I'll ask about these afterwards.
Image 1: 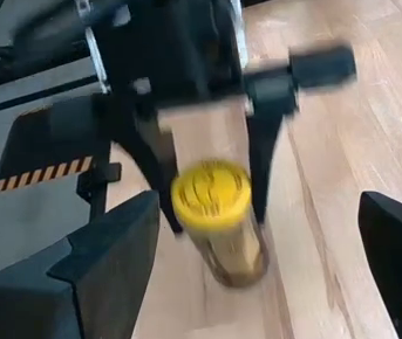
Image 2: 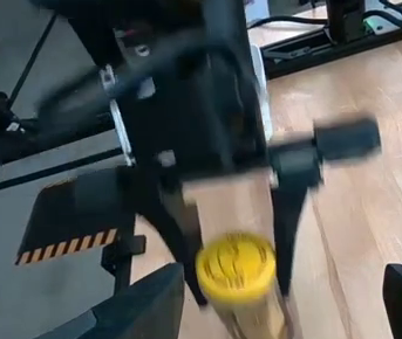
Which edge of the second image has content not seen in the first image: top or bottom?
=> top
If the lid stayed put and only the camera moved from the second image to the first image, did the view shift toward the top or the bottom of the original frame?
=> the bottom
